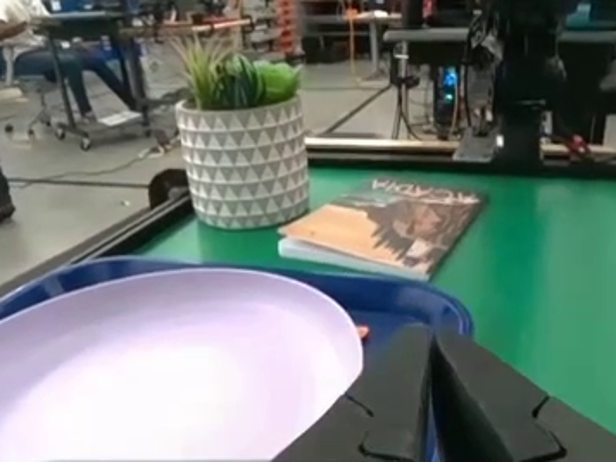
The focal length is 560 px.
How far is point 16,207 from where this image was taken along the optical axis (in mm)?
3854

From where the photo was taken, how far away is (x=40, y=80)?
5.75 meters

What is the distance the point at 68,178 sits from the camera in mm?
4323

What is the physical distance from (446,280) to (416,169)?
1.242ft

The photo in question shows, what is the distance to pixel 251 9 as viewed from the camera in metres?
5.72

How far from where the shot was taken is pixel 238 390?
0.39 m

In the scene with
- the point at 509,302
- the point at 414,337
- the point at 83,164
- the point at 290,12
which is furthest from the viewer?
the point at 290,12

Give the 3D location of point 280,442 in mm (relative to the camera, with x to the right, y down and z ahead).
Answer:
(-16, 127, 336)

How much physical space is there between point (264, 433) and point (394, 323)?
14.8cm

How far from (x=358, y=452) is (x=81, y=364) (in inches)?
16.72

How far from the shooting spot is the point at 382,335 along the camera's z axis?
0.43 metres

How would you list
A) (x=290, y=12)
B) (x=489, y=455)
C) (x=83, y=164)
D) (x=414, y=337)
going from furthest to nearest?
(x=290, y=12) > (x=83, y=164) > (x=414, y=337) > (x=489, y=455)

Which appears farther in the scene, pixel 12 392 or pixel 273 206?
pixel 273 206

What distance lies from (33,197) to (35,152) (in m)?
1.19

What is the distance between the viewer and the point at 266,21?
5801 mm

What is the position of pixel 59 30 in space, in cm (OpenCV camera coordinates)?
(-211.4, -172.8, 515.2)

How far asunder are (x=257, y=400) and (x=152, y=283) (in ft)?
0.50

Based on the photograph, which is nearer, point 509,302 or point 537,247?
point 509,302

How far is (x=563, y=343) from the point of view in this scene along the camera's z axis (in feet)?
1.33

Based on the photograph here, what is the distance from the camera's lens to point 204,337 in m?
0.45

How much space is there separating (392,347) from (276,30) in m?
6.12

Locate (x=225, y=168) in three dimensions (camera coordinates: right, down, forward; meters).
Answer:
(-0.090, -0.070, 0.641)

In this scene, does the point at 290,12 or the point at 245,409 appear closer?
the point at 245,409
